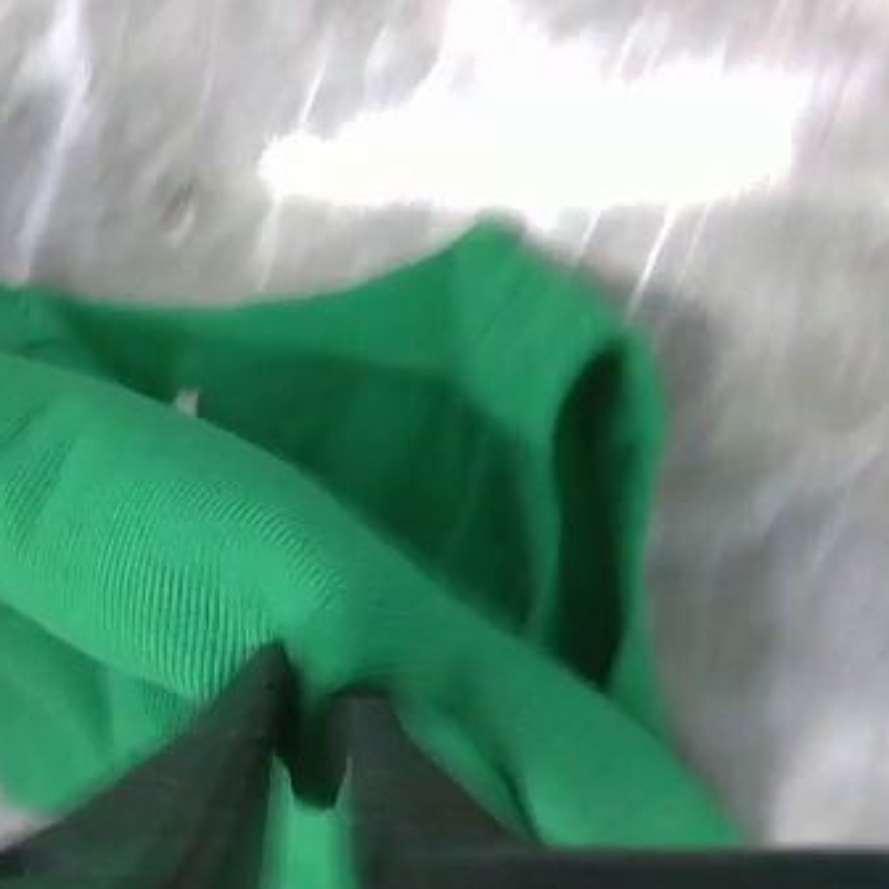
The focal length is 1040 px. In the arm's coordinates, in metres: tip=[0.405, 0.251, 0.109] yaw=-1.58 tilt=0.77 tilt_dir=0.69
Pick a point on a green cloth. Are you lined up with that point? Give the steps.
Green cloth: at (406, 490)
Going straight down, the gripper lands at: (523, 532)
Gap right in the image ≈ -0.031 m
Gap up in the image ≈ 0.003 m
Image right, in the arm's axes = (cos(yaw), sin(yaw)) = (cos(-1.58), sin(-1.58)) = (-0.009, -1.000)
Image up, in the arm's axes = (-sin(yaw), cos(yaw)) = (1.000, -0.009)
Move = gap right · image right + gap up · image up = -0.031 · (-0.009, -1.000) + 0.003 · (1.000, -0.009) = (0.003, 0.031) m
Target = tip + move = (0.405, 0.251) + (0.003, 0.031) = (0.408, 0.282) m
Distance to move = √(0.003² + 0.031²) = 0.031 m
Lined up (within 0.02 m)? 0.031 ≥ 0.02, so no
